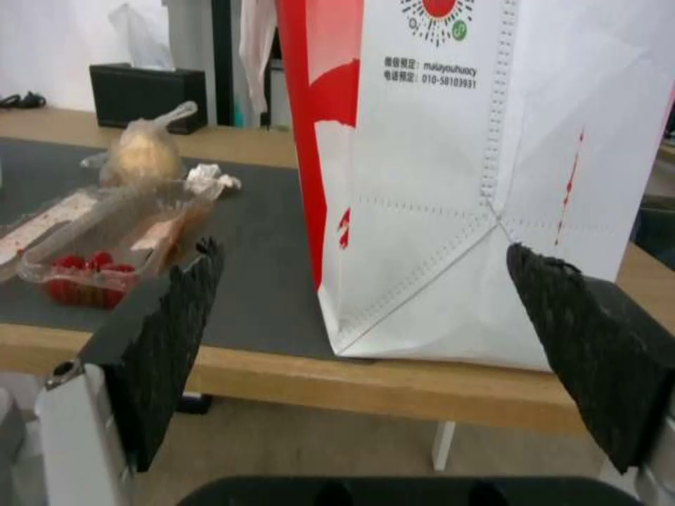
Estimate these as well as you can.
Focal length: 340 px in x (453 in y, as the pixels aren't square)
Prompt: Between point (x=224, y=186) and the takeout bag seen at (x=478, y=183), which is at greater depth?
Response: Point (x=224, y=186).

Prompt: I'm wondering how far the takeout bag seen at (x=478, y=183) is from point (x=565, y=72).
Response: 6.7 cm.

Prompt: Which lies at the greater depth: point (x=161, y=425) or point (x=565, y=72)?
Response: Point (x=565, y=72).

Prompt: How far off is point (x=544, y=228) from whoever took this picture?
Response: 22.8 cm.

Prompt: Tell me the distance between the camera and point (x=236, y=92).
Response: 101.6 cm.

Prompt: i need the depth for point (x=582, y=335)
Response: 8.9 cm.

